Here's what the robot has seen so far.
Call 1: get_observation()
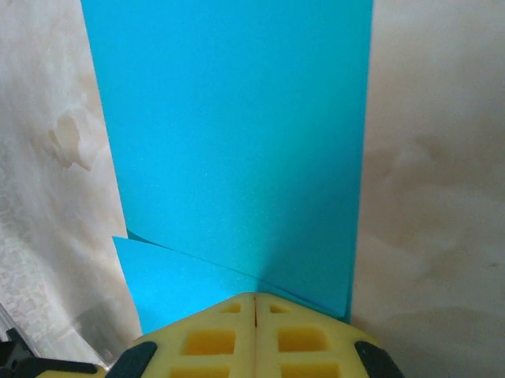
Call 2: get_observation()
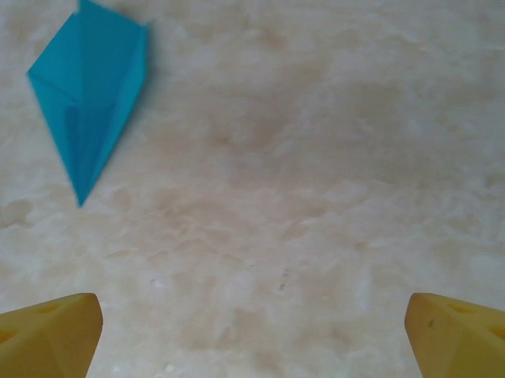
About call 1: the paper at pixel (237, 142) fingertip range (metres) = 0.050
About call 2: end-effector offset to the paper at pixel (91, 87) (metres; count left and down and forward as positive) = [0.156, -0.035, 0.246]
